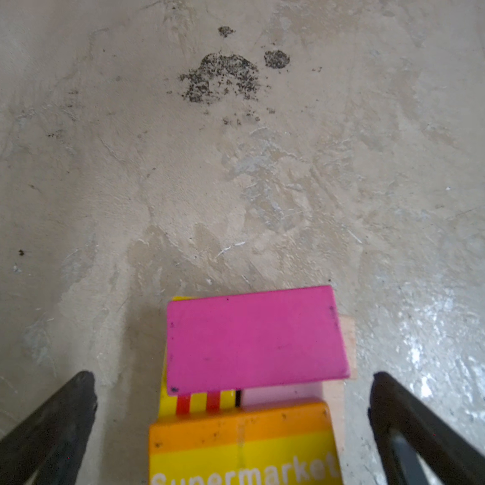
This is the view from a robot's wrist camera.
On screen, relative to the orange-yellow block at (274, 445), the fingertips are higher.
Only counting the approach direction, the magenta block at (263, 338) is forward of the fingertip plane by 1.0 centimeters.
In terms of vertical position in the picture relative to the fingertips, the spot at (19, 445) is further down.
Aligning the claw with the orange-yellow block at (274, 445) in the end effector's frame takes 1.4 centimeters to the right and 0.8 centimeters down.
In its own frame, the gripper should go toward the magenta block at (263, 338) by 1.2 centimeters to the right and 1.2 centimeters up.
